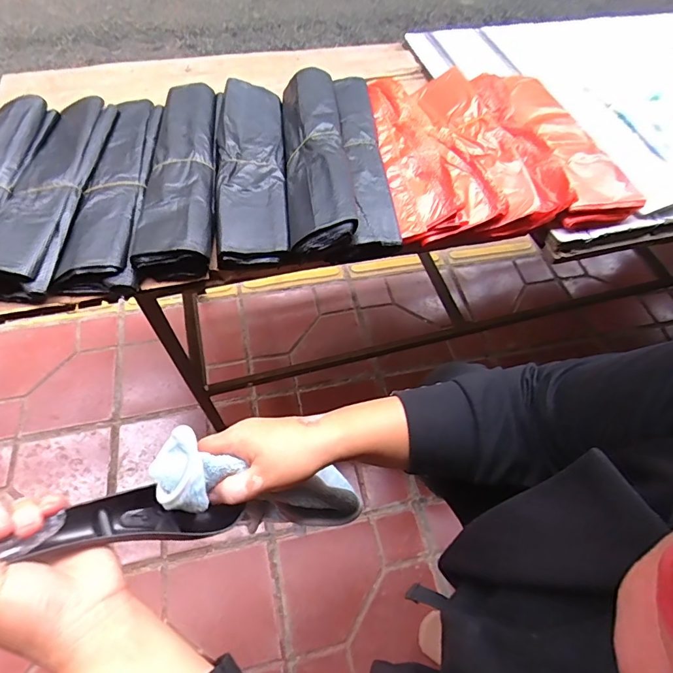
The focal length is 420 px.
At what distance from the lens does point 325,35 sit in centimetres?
214.3

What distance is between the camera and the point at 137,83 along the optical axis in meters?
0.719

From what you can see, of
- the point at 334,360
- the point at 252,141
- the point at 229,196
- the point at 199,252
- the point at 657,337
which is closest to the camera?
the point at 199,252

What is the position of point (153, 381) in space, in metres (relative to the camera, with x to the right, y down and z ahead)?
(-0.442, 0.110, 1.019)

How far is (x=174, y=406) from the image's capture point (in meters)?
0.986

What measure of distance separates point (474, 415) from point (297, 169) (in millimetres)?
373

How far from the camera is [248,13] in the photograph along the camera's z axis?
6.849 ft

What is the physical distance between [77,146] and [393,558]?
880 mm

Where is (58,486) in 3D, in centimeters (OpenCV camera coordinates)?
(-58.0, 31.3, 87.9)

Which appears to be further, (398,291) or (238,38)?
(238,38)

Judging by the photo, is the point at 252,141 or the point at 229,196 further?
the point at 252,141

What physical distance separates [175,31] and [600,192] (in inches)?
85.25

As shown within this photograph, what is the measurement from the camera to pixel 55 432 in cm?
93.4

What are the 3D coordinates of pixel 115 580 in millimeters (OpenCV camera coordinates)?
(-160, 177, 305)

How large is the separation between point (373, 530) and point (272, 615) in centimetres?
24.2

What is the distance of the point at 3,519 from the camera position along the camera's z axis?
0.939ft

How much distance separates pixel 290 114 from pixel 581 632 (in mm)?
647

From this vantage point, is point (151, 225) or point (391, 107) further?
point (391, 107)

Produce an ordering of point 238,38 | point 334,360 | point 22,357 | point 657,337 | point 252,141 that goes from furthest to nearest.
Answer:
point 238,38
point 657,337
point 22,357
point 334,360
point 252,141

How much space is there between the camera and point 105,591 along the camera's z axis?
294 mm

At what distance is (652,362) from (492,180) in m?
0.342

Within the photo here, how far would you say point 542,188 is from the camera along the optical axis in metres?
0.570

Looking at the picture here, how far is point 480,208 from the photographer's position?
0.559 metres
